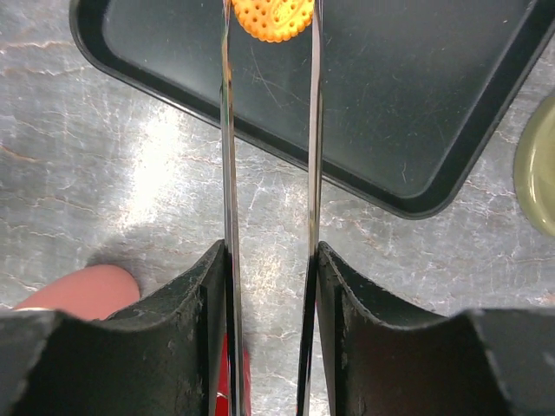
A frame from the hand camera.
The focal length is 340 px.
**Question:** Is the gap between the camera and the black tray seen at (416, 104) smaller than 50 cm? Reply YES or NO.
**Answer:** YES

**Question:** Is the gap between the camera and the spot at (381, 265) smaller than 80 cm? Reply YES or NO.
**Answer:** YES

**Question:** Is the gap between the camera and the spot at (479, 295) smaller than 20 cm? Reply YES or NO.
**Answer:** NO

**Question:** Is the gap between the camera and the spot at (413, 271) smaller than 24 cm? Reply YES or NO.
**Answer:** NO

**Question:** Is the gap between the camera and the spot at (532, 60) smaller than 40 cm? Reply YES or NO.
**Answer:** YES

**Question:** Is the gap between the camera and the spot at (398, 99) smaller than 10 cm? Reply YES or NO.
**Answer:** NO

